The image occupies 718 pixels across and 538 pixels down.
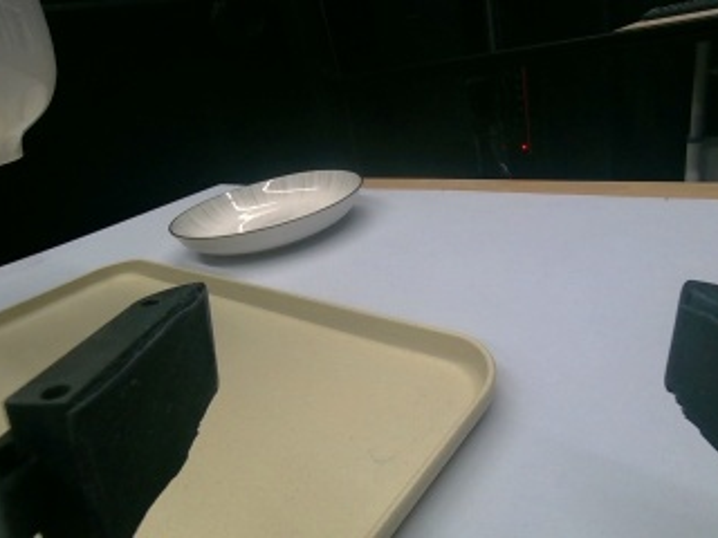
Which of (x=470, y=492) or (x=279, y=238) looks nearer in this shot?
(x=470, y=492)

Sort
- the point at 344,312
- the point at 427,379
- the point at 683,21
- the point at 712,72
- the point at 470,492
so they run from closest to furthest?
the point at 470,492 → the point at 427,379 → the point at 344,312 → the point at 683,21 → the point at 712,72

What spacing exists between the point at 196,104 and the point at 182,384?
3.511 feet

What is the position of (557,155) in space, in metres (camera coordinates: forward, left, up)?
(1.728, -0.727, 0.414)

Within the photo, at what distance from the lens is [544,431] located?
17.4 centimetres

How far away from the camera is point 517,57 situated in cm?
126.0

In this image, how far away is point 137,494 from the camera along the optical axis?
0.070m

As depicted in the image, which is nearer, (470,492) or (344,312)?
(470,492)

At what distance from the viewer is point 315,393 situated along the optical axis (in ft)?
0.731

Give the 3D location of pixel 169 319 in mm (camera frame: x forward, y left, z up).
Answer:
(80, 30, -8)

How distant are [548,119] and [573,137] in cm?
10.9

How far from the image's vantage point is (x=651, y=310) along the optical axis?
0.735 ft

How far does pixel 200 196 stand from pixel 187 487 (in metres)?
0.561

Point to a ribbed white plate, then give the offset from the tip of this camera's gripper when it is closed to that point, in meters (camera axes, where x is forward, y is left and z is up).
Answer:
[270, 211], offset (0.406, 0.109, 0.068)

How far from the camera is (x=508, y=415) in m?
0.185

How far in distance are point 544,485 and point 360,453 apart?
0.218 feet

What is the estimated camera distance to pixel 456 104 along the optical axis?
152.7cm

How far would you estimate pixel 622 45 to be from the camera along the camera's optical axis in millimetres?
1069
